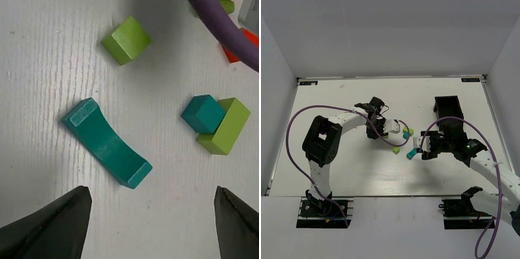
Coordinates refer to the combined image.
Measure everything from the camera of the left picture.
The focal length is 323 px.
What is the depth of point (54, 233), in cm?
10.5
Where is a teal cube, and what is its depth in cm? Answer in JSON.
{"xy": [202, 113], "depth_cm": 28.4}
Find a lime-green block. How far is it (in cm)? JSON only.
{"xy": [224, 126], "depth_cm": 29.7}
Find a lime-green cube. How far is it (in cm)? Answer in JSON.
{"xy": [126, 39], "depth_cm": 24.5}
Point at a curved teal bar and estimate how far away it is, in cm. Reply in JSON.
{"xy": [108, 142], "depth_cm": 25.7}
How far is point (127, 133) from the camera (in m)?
0.276
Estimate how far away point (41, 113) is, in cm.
24.1
